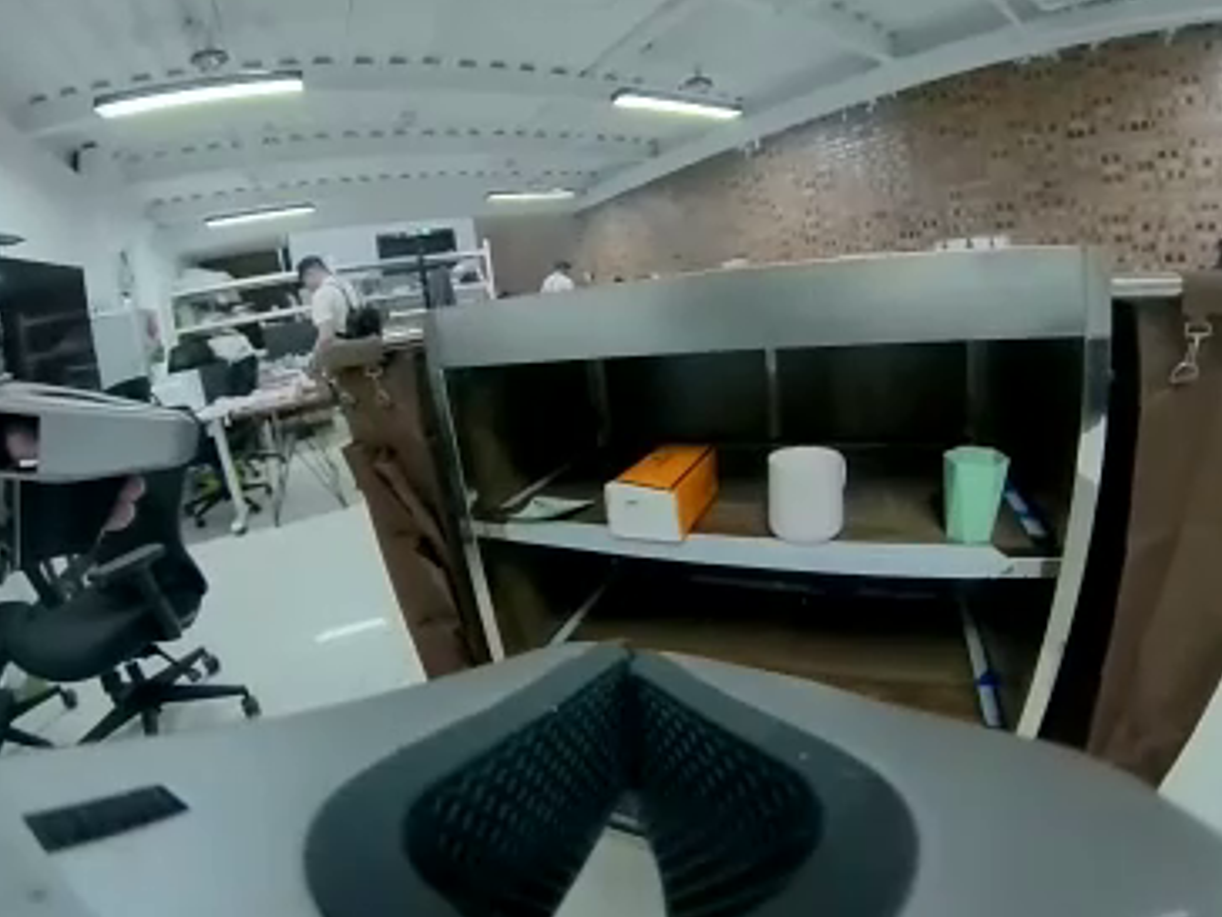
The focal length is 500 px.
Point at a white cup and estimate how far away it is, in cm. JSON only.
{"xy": [804, 475], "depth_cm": 53.2}
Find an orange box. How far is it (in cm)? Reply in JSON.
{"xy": [669, 488], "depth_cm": 56.7}
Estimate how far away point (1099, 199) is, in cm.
242.3
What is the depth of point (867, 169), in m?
3.65
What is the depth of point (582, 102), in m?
3.92
